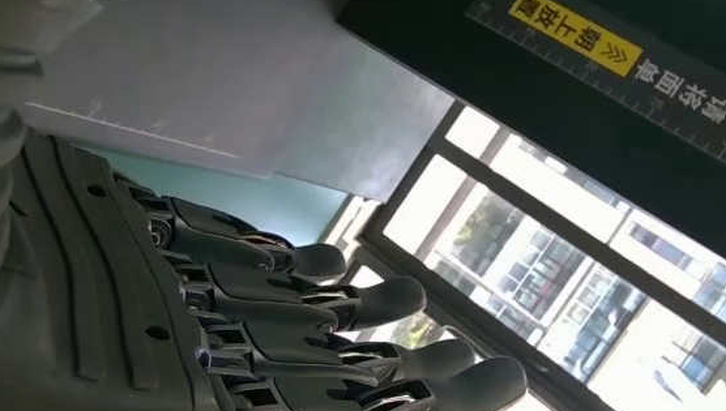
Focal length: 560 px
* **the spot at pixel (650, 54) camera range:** 346mm
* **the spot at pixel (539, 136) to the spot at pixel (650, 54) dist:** 87mm
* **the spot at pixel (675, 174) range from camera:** 337mm
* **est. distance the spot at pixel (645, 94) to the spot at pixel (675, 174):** 54mm
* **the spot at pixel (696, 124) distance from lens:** 334mm
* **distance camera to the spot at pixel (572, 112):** 364mm
